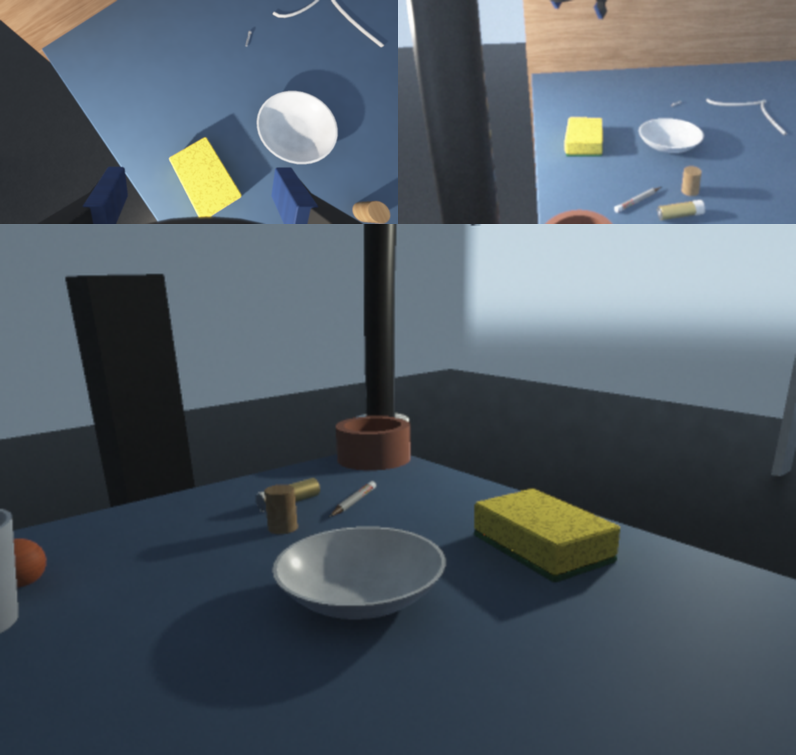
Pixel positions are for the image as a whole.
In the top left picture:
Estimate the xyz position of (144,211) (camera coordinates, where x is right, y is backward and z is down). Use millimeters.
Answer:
(-278, -1168, 501)

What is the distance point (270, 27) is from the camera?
51.7 cm

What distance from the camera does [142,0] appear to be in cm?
58.8

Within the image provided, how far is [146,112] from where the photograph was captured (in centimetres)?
46.4

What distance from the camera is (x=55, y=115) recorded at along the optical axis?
4.708 feet

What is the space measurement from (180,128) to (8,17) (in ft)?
1.365

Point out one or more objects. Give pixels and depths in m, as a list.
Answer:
- sponge [204, 178]: 0.370 m
- cylinder [371, 211]: 0.324 m
- bowl [296, 128]: 0.419 m
- bolt [248, 38]: 0.504 m

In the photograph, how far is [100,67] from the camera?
0.519 meters

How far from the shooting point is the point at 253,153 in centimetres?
41.2

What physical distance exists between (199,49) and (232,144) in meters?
0.225

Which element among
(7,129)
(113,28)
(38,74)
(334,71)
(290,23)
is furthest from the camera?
(38,74)

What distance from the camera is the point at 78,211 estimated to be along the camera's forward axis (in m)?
0.094

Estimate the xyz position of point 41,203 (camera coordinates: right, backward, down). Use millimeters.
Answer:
(-840, -1231, 489)

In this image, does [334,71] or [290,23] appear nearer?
[334,71]

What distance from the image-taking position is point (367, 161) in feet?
1.275

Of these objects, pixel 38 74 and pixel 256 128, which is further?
pixel 38 74

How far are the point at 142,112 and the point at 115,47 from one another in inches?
7.29

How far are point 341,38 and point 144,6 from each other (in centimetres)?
46.2
